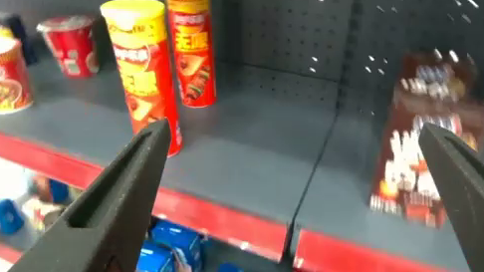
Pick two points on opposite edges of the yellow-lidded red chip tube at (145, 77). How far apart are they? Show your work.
Actual size ~ 6.2 cm
Edges: (121, 80), (171, 74)
Apparent size = sqrt((171 - 121)**2 + (80 - 74)**2) = 50 px
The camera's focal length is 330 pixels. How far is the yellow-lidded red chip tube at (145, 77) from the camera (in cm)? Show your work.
Depth = focal length * actual size / apparent size = 330 * 6.2 / 50 = 40.9 cm
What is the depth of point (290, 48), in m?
0.603
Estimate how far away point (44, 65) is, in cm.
71.4
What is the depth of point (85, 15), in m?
0.743
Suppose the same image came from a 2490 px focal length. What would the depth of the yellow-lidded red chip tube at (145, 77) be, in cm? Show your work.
Depth = focal length * actual size / apparent size = 2490 * 6.2 / 50 = 308.8 cm
